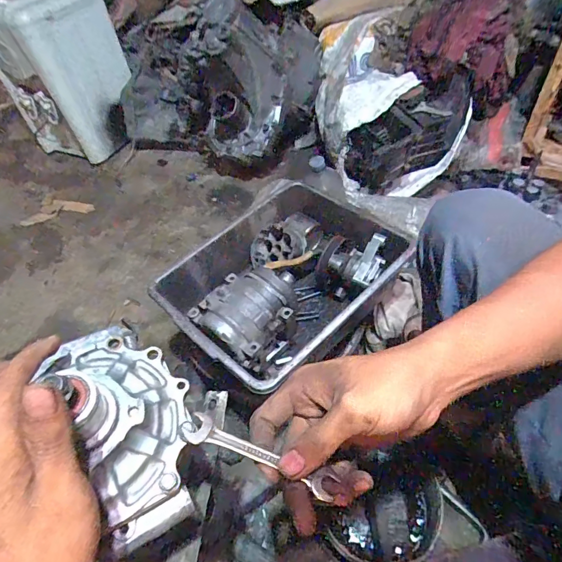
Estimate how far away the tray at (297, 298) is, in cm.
74.9
